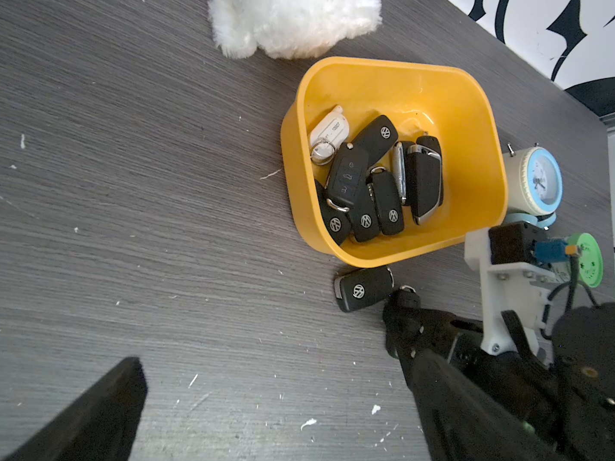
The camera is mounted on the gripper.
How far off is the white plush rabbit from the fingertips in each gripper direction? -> The white plush rabbit is 0.9 cm right, 12.0 cm up and 21.0 cm forward.
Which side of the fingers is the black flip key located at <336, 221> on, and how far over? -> Looks like 5.8 cm right.
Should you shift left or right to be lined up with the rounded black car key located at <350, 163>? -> Looks like right.
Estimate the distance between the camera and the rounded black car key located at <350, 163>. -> 28.0 cm or so.
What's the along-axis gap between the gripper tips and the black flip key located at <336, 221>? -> Close to 18.0 cm.
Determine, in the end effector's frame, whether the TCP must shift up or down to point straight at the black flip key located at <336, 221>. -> In the tool frame, pointing straight at the black flip key located at <336, 221> requires the gripper to move down.
